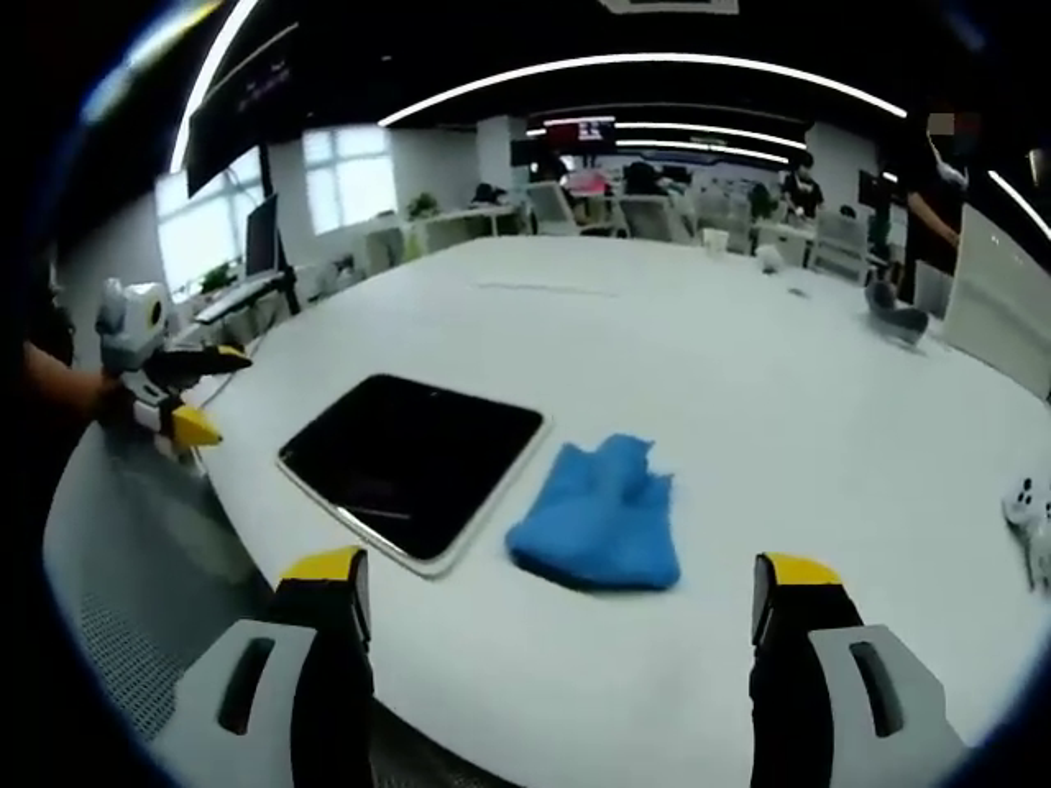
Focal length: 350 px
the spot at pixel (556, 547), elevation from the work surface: 1.8cm.
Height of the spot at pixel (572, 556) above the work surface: 1.9cm.
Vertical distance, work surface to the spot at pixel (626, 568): 1.5cm.
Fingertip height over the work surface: 6.3cm.
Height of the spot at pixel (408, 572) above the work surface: 0.0cm.
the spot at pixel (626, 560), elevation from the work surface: 1.6cm.
